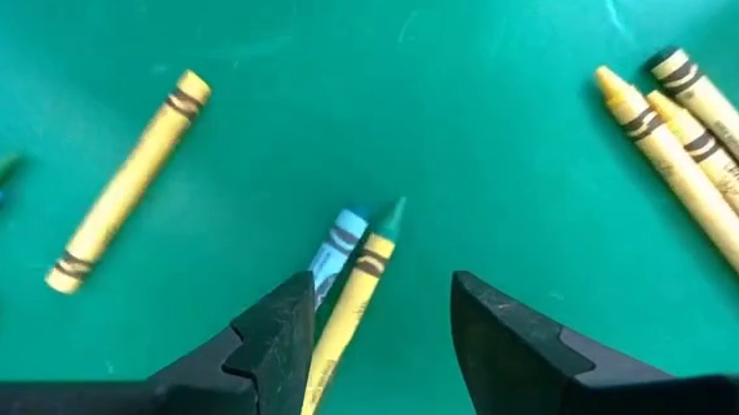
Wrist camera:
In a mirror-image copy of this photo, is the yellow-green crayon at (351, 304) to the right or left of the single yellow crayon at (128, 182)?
left
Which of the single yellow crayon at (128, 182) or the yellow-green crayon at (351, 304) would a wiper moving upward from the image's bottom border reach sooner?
the yellow-green crayon
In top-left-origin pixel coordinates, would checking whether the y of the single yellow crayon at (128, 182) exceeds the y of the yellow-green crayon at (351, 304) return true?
no
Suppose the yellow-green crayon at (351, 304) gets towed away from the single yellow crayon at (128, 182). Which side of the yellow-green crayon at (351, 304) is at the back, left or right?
left
